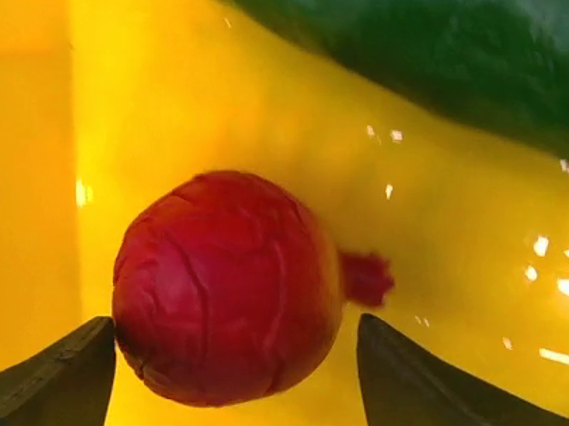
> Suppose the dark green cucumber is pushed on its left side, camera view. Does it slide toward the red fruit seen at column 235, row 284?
No.
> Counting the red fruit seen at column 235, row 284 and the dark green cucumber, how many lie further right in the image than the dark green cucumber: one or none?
None.
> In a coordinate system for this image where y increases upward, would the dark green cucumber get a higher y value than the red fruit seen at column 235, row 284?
Yes.
